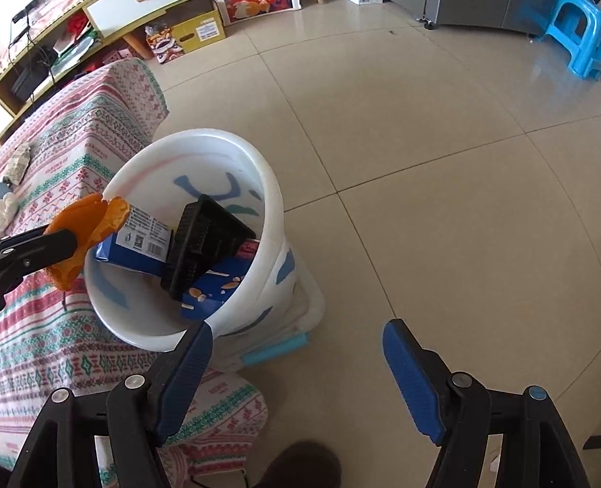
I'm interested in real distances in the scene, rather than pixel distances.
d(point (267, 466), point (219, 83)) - 92.8 cm.
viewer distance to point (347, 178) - 55.1 cm.
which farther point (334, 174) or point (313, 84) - Point (313, 84).
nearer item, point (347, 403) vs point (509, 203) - Point (347, 403).
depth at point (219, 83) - 71.3 cm.
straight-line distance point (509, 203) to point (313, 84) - 56.2 cm.
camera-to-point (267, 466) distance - 37.0 cm.
